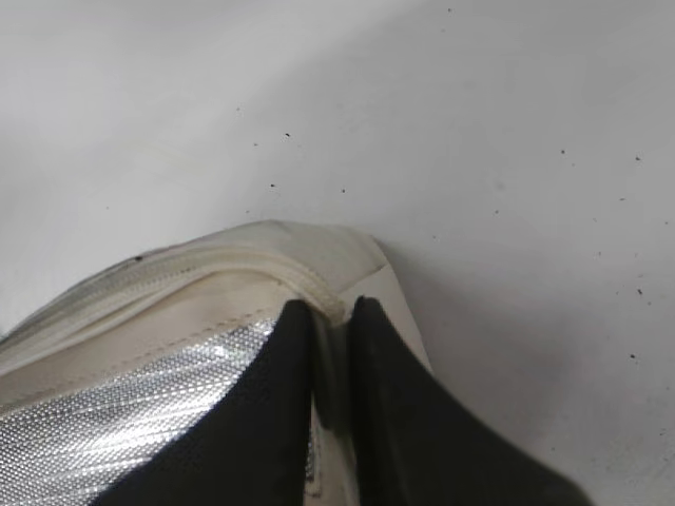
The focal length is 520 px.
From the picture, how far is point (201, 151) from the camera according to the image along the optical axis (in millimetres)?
289

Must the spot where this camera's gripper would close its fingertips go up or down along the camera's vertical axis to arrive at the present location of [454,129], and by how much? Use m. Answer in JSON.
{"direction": "up", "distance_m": 0.077}

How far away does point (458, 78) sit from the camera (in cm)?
25.3

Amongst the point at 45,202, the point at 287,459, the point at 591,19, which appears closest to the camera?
the point at 287,459

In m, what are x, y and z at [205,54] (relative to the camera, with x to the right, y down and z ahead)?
(-0.074, -0.099, 0.287)

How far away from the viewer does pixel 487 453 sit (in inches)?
2.54

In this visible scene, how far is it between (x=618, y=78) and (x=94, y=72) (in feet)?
0.919

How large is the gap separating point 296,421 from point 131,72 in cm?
27.8

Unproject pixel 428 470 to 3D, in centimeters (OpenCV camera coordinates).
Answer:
(1.0, 2.8, 6.1)

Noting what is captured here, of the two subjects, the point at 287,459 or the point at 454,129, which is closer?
the point at 287,459

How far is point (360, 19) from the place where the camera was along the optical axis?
0.265 meters

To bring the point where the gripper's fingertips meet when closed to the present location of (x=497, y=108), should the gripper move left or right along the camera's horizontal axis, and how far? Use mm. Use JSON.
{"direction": "right", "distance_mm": 77}

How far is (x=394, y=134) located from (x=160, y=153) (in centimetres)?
13.4

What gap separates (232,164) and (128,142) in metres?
0.067

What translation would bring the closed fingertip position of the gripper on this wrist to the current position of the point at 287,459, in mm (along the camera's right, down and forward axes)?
(-5, 2, -57)

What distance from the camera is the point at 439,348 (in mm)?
252

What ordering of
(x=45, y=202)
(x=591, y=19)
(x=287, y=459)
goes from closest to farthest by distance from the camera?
(x=287, y=459) → (x=591, y=19) → (x=45, y=202)

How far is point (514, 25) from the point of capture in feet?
0.808

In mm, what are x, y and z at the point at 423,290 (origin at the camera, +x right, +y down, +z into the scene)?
(41, 28, 254)

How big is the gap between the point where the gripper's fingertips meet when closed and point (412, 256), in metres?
0.140

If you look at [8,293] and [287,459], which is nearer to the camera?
[287,459]

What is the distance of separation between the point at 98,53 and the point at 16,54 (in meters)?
0.061

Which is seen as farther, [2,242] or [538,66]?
[2,242]

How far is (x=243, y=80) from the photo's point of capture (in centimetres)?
28.2

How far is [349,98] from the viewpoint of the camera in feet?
0.878

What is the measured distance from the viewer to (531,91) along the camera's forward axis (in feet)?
0.805
